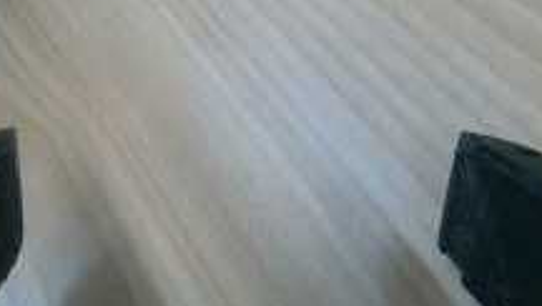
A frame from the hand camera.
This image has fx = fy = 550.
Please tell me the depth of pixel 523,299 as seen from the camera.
83 mm
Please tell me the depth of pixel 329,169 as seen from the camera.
127 mm
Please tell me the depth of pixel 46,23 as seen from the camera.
142 mm
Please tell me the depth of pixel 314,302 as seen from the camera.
112 mm
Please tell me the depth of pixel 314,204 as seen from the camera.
122 mm
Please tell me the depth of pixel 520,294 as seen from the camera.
84 mm
